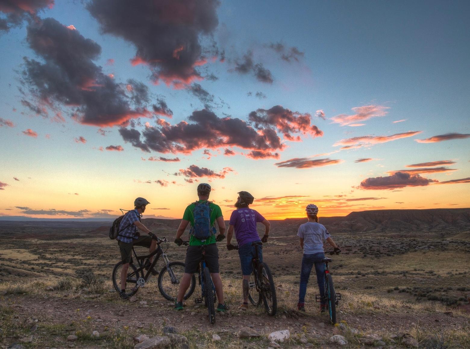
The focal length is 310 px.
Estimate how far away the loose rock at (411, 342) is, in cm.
497.3
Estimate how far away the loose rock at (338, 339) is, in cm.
491.8
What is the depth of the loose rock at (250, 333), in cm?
494.1
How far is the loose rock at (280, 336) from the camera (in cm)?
492.2
